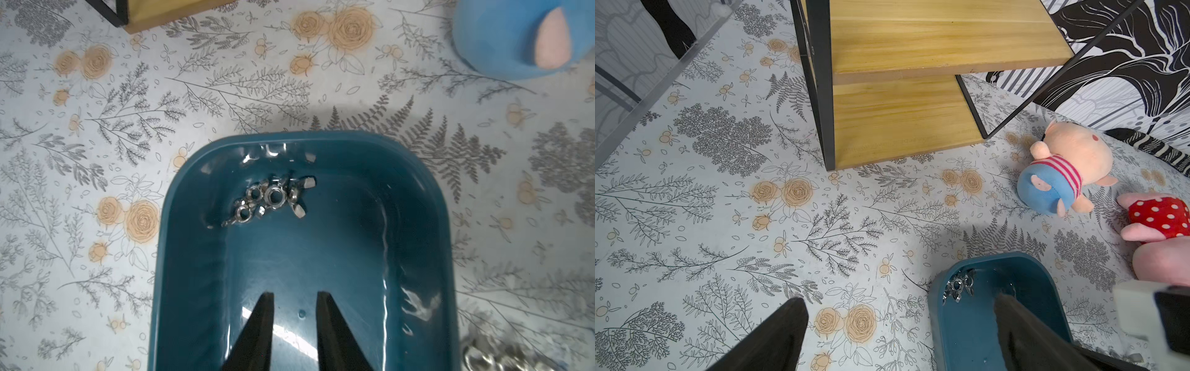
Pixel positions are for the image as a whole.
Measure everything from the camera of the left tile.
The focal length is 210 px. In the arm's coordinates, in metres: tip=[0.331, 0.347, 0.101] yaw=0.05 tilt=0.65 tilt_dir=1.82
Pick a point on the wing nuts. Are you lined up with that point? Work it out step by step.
Wing nuts: at (271, 200)
Spot straight below the gripper: (309, 267)
Offset right in the image ≈ -0.032 m
Offset up in the image ≈ 0.054 m
Image right, in the arm's axes = (cos(yaw), sin(yaw)) = (cos(0.05), sin(0.05)) = (0.999, 0.050)
Image up, in the arm's axes = (-sin(yaw), cos(yaw)) = (-0.050, 0.999)
Move = offset right × image right + offset up × image up = -0.032 × (0.999, 0.050) + 0.054 × (-0.050, 0.999) = (-0.035, 0.052) m
Goal = tip + move = (0.331, 0.347) + (-0.035, 0.052) = (0.296, 0.399) m
Length of the move = √((-0.035)² + 0.052²) = 0.063 m
Lined up (within 0.02 m)? 0.063 ≥ 0.02, so no
